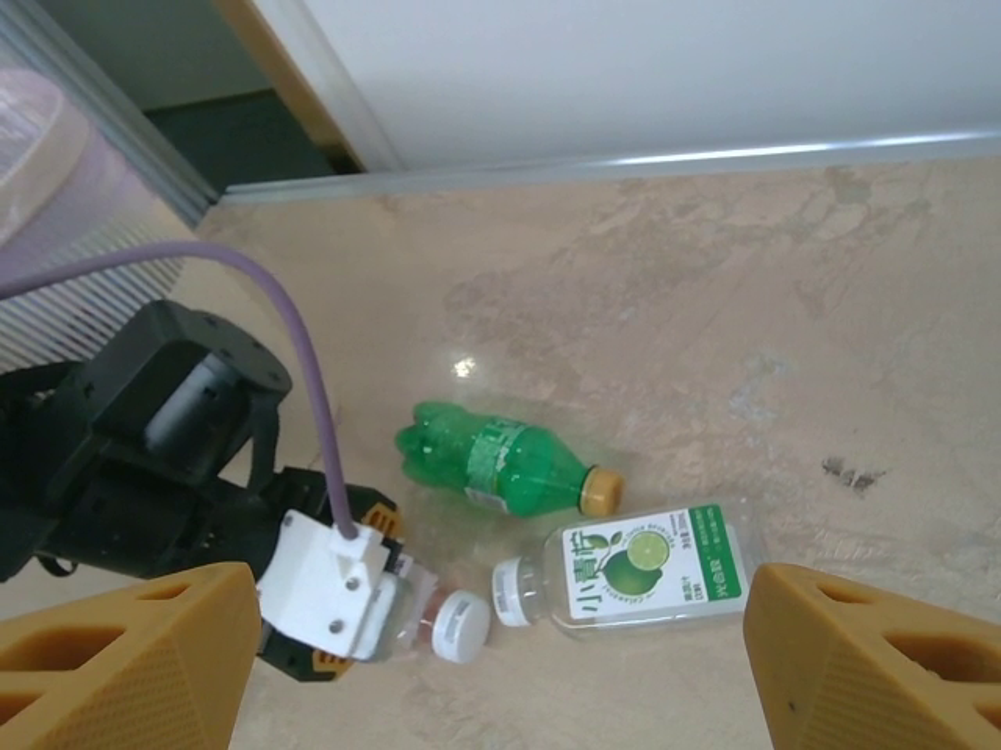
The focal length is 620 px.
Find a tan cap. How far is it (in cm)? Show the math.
Location: (602, 485)
Edge pixels: (596, 515), (607, 470)
Span in pixels = √((607 - 596)² + (515 - 470)²) = 46 px
Real span ≈ 2.8 cm
Distance = focal length · real span / span in pixels = 620 · 2.8 / 46 = 37.7 cm
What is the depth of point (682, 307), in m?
0.477
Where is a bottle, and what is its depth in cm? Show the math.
Location: (512, 467)
Edge pixels: (497, 508), (520, 422)
Span in pixels = √((520 - 497)² + (508 - 422)²) = 89 px
Real span ≈ 5.7 cm
Distance = focal length · real span / span in pixels = 620 · 5.7 / 89 = 39.7 cm
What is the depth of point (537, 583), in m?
0.366
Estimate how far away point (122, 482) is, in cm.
26.3
